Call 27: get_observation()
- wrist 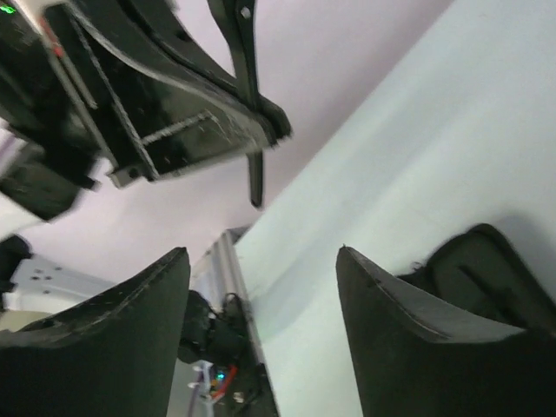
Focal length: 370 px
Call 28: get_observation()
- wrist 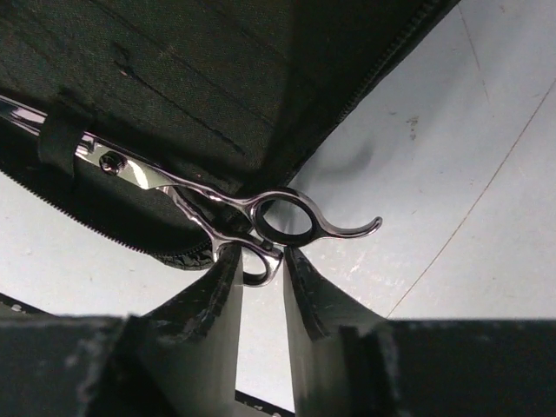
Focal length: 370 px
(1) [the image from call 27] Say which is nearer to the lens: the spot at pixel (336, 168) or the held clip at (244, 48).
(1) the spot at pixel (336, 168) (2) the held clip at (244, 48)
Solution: 2
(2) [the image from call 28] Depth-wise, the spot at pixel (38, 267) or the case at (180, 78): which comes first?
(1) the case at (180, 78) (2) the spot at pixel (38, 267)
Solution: 1
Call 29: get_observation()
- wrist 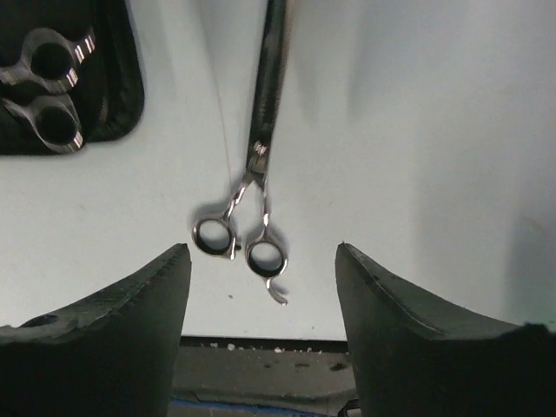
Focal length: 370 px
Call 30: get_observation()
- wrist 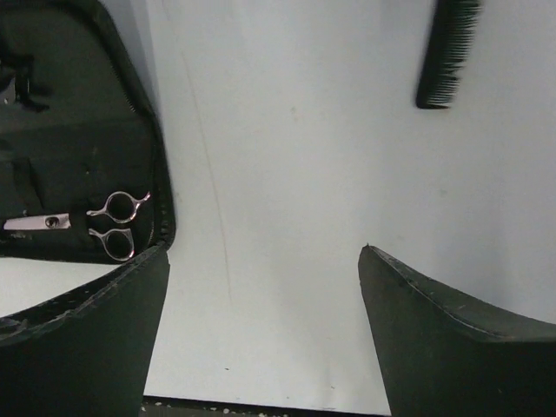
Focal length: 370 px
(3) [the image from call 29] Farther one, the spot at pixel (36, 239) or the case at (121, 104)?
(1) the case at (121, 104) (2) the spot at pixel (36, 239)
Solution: 2
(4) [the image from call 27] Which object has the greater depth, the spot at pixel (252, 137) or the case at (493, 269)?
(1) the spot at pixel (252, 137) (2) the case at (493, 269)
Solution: 2
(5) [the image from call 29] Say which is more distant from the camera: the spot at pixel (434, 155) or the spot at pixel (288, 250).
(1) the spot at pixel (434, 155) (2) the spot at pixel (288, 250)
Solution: 2
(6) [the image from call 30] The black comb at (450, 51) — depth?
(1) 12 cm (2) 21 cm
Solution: 2
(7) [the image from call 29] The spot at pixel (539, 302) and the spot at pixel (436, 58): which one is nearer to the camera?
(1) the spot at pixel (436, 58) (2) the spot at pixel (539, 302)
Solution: 1
